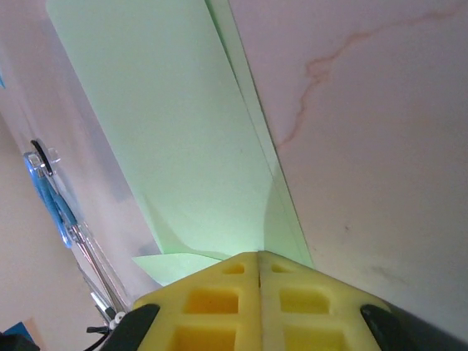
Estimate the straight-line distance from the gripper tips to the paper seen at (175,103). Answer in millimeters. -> around 53 millimetres
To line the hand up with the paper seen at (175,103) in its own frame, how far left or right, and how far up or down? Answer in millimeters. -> left 25 millimetres, up 42 millimetres
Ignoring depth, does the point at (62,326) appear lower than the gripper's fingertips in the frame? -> yes
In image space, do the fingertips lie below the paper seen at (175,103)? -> yes
